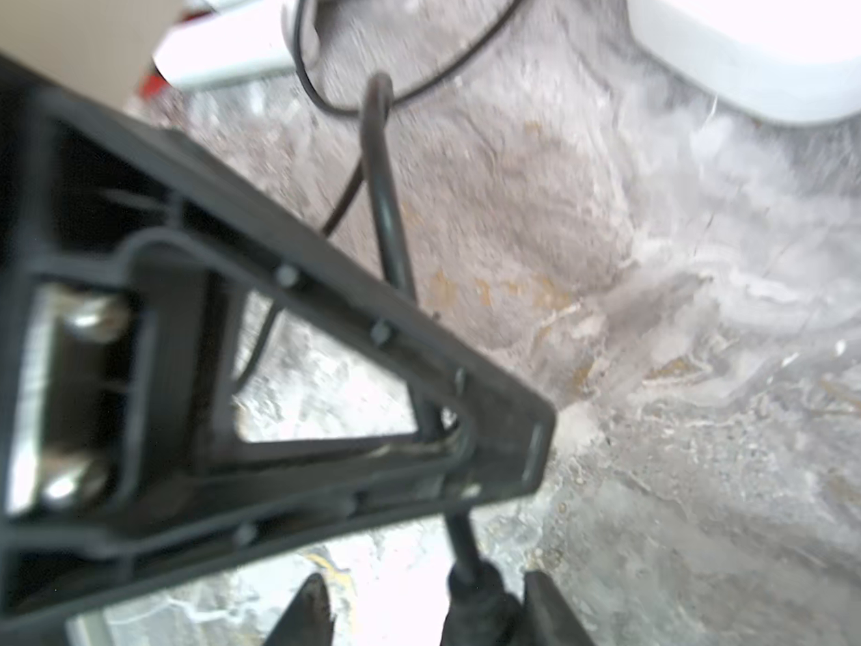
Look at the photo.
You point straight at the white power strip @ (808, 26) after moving 10 cm right and 10 cm up.
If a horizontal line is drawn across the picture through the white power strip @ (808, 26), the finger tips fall below it.
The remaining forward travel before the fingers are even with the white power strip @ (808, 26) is 9 cm.
